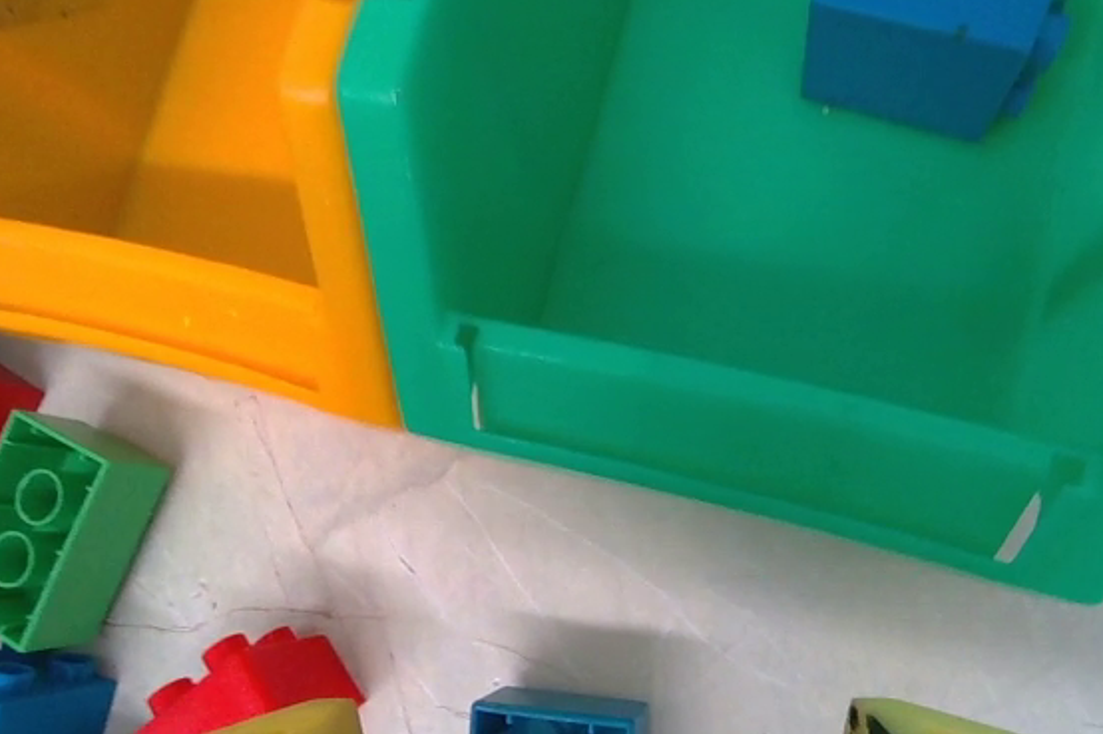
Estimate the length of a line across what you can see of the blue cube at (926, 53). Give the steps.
Physical size ≈ 4.3 cm
Edges: (807, 53), (1056, 53)
Size in pixels = 1056 - 807 = 249 px
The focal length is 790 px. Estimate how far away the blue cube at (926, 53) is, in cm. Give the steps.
Distance from the camera = focal length · physical size / size in pixels = 790 · 4.3 / 249 = 13.6 cm
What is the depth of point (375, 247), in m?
0.118
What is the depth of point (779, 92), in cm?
17.1
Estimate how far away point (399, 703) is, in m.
0.177
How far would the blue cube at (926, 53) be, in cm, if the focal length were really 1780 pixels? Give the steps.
Distance from the camera = focal length · physical size / size in pixels = 1780 · 4.3 / 249 = 30.7 cm
